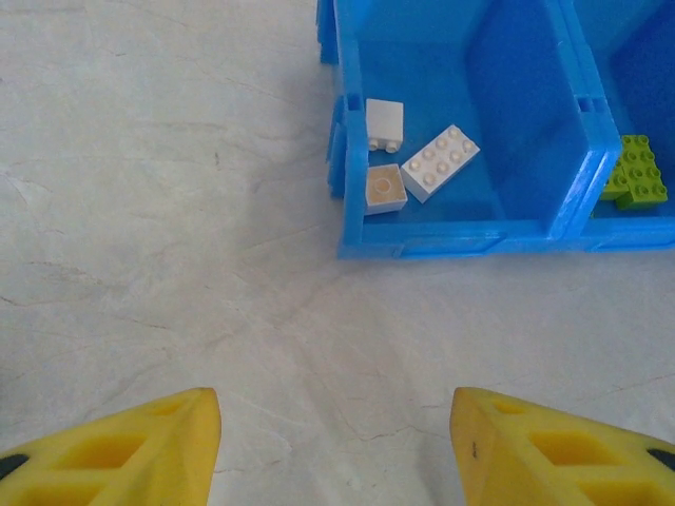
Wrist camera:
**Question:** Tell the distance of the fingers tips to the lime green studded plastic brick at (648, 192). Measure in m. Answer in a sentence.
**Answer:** The distance from the fingertips to the lime green studded plastic brick at (648, 192) is 0.37 meters.

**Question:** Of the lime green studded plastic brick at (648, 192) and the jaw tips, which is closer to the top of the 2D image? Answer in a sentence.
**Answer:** The lime green studded plastic brick at (648, 192) is closer to the top edge than the jaw tips.

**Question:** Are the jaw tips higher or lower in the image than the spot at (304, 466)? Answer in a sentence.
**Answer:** The jaw tips are higher in the image.

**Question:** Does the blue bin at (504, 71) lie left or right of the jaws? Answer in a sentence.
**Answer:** To reach the blue bin at (504, 71), the hand has to go right.

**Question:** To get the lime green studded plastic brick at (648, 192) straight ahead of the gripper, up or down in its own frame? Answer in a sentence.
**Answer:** To aim directly at the lime green studded plastic brick at (648, 192), the end effector must shift, in its own frame, down.

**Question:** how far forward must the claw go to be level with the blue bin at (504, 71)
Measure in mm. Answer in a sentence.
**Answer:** The approach-axis offset between the TCP and the blue bin at (504, 71) is 290 millimeters.

